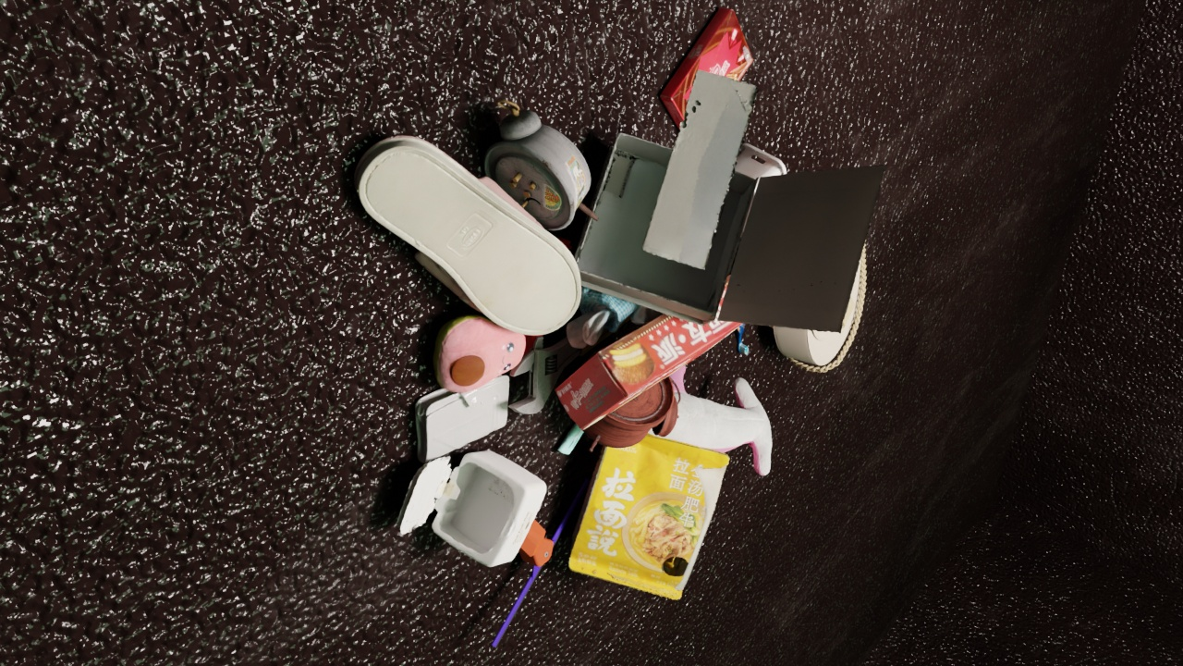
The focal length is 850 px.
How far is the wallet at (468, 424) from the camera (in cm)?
92.7
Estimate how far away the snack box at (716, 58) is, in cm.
100.9
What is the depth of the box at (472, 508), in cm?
92.5
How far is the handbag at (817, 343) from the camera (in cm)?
138.1
